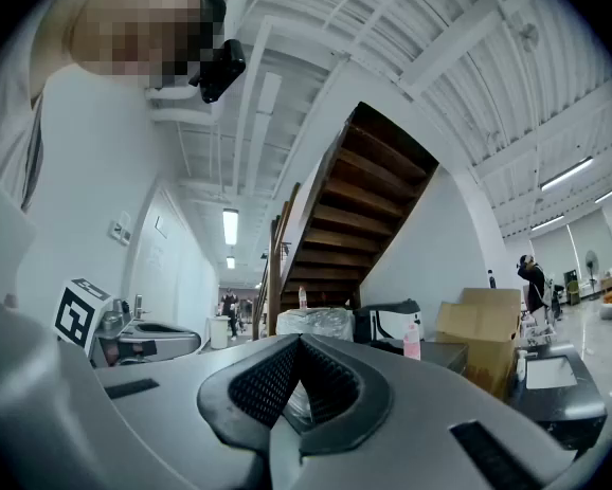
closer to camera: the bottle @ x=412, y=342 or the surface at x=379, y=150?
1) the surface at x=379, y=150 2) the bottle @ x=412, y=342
2
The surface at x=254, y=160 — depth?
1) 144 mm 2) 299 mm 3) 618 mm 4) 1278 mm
4
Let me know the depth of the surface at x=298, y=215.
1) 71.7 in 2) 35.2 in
1
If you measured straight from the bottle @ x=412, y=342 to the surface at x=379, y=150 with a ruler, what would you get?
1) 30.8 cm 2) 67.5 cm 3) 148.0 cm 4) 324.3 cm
3
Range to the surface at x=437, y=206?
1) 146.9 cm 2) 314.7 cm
1
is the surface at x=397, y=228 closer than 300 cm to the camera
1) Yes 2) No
1
